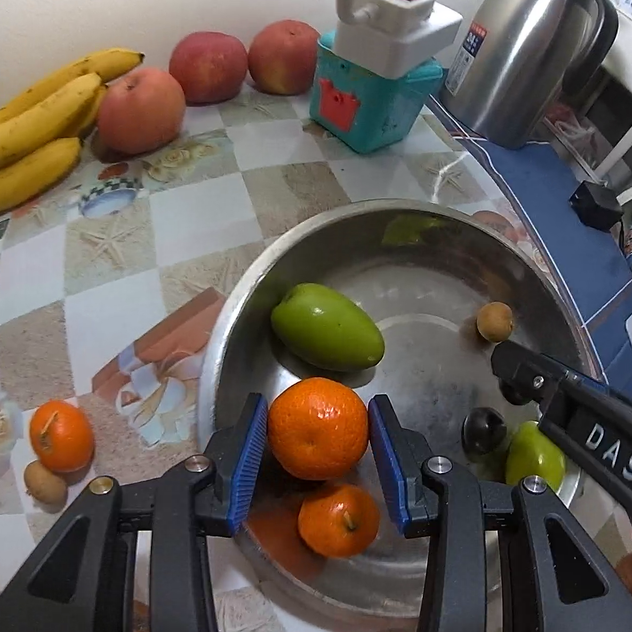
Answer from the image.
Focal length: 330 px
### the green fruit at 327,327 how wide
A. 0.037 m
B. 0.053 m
A. 0.037 m

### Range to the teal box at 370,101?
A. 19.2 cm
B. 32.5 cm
A. 19.2 cm

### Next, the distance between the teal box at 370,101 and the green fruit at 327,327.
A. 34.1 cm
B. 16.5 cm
B. 16.5 cm

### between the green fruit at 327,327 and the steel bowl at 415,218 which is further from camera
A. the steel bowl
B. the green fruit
A. the steel bowl

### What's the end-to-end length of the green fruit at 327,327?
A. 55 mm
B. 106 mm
A. 55 mm

